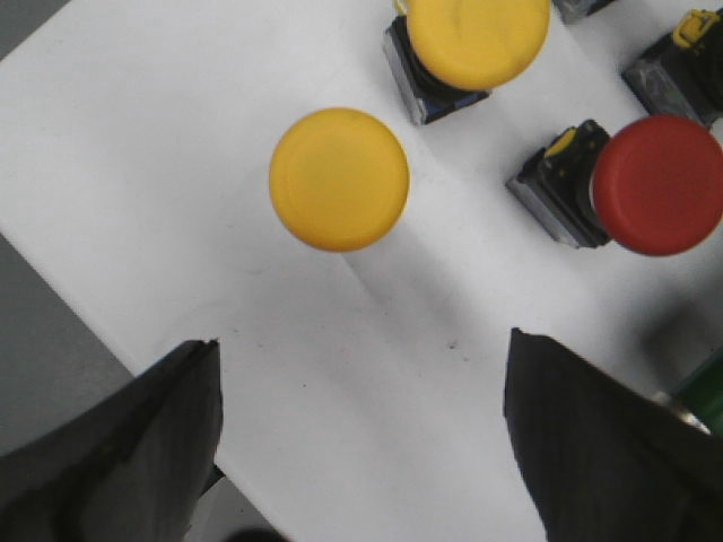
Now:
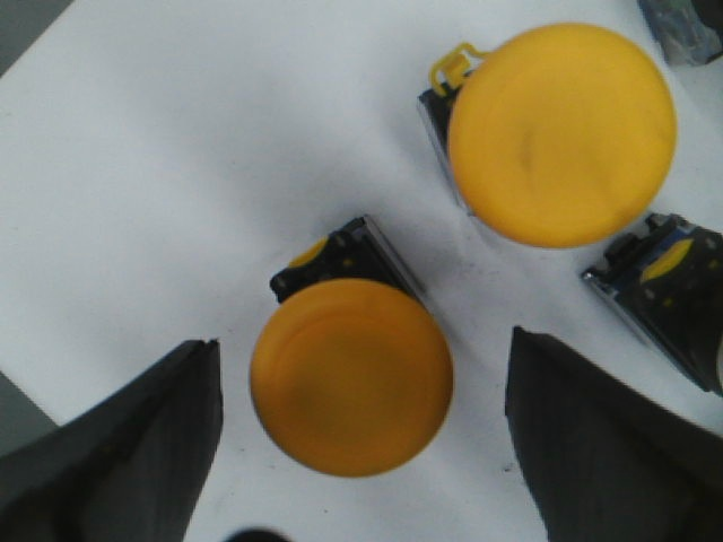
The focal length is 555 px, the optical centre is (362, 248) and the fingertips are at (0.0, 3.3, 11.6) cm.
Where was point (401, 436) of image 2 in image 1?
[374, 214]
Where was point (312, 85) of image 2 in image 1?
[302, 28]
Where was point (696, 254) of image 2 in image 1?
[580, 135]
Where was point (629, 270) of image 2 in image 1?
[537, 161]
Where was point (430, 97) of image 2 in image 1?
[395, 22]
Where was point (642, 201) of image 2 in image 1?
[528, 54]
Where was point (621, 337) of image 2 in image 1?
[537, 234]
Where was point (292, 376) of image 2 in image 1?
[300, 173]
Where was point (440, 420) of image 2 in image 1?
[400, 208]
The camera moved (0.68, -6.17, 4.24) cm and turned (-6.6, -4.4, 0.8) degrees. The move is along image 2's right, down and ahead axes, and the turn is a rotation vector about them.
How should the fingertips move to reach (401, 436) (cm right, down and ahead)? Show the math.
In image 1: (374, 214)
Lens distortion: small
With the camera's turn undone = (374, 214) rotated by (6.6, 4.4, -0.8) degrees = (416, 148)
Shift in y = 148 - 436 = -288 px
Pixels from centre = 148 - 248 = -100 px
Depth = (focal length * move down - pixels from centre * move ahead) / shift = (555 * (-6.17) - (-100) * 4.24) / (-288) = (-3424.35 - (-424)) / (-288) = -3000.35 / (-288) = 10.4 cm
Right of the camera = (x - centre x) * depth / focal length = (401 - 362) * 10.4 / 555 = 0.7 cm
Down from the camera = (y - centre y) * depth / focal length = (436 - 248) * 10.4 / 555 = 3.5 cm
Offset = (right, down, depth) - fingertips = (0.7, 3.5, 10.4) - (0.0, 3.3, 11.6) = (0.7, 0.2, -1.2) cm
Between the fingers? yes
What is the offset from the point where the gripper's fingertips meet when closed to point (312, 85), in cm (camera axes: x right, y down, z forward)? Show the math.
In image 1: (302, 28)
Lens distortion: small
With the camera's turn undone = (302, 28) rotated by (6.6, 4.4, -0.8) degrees = (339, -48)
Shift in y = -48 - 85 = -133 px
Pixels from centre = -48 - 248 = -296 px
Depth = (focal length * move down - pixels from centre * move ahead) / shift = (555 * (-6.17) - (-296) * 4.24) / (-133) = (-3424.35 - (-1255.04)) / (-133) = -2169.31 / (-133) = 16.3 cm
Right of the camera = (x - centre x) * depth / focal length = (312 - 362) * 16.3 / 555 = -1.5 cm
Down from the camera = (y - centre y) * depth / focal length = (85 - 248) * 16.3 / 555 = -4.8 cm
Offset = (right, down, depth) - fingertips = (-1.5, -4.8, 16.3) - (0.0, 3.3, 11.6) = (-1.5, -8.1, 4.7) cm
Between the fingers? no
